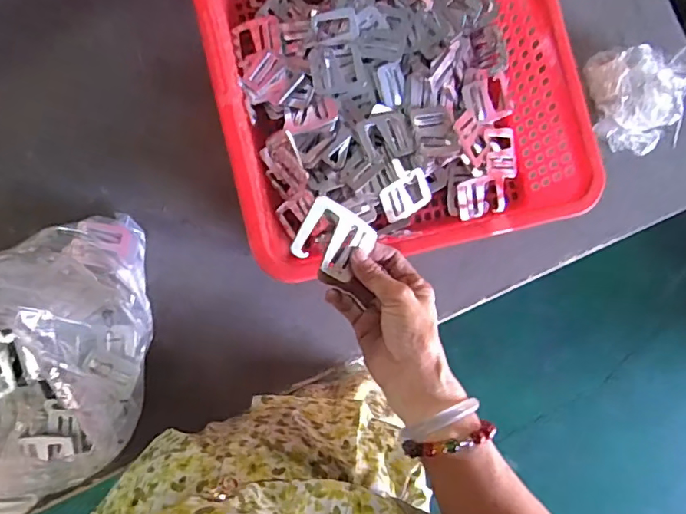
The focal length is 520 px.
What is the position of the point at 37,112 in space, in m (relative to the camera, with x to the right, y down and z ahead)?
(-0.362, -0.172, 0.627)

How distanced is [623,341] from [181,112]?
1.437 meters

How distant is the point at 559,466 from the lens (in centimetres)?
174.2

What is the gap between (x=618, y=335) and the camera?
60.69 inches

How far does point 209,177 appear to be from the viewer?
2.087ft

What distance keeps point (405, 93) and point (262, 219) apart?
0.235 meters

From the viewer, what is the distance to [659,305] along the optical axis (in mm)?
1480

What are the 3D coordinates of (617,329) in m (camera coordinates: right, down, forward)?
(0.825, 0.218, 1.538)

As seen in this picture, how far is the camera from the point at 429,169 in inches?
24.38

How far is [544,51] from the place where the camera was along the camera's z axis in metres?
0.574

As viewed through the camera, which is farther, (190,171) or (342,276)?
(190,171)

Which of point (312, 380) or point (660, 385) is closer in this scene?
point (312, 380)

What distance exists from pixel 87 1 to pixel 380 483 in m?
0.640

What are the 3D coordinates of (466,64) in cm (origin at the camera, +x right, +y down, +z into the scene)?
(15.1, -23.6, 63.6)

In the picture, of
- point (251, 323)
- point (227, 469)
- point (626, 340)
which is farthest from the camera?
point (626, 340)

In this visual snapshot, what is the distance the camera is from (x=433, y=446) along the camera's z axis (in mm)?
369

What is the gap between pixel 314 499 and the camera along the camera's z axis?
363mm

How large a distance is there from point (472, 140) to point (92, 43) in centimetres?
47.5

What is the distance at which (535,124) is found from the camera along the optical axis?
61.5cm

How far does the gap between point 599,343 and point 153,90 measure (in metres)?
1.467

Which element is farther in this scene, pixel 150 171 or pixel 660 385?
pixel 660 385

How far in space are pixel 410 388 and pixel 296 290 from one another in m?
0.253

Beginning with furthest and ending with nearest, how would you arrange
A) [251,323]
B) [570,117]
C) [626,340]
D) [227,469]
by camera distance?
[626,340]
[251,323]
[570,117]
[227,469]
